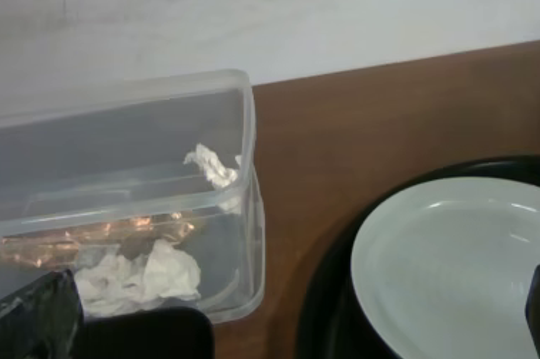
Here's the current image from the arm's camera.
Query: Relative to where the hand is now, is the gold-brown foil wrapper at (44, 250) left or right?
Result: Left
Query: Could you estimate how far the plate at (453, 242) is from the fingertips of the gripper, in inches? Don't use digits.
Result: Eleven inches
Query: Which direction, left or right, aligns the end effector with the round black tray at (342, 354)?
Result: Right
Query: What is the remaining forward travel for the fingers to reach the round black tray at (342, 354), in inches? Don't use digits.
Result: Four inches
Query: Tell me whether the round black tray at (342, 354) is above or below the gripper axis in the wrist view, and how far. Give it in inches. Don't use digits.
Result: Down: six inches
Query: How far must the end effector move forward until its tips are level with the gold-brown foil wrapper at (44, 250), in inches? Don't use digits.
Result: Seven inches
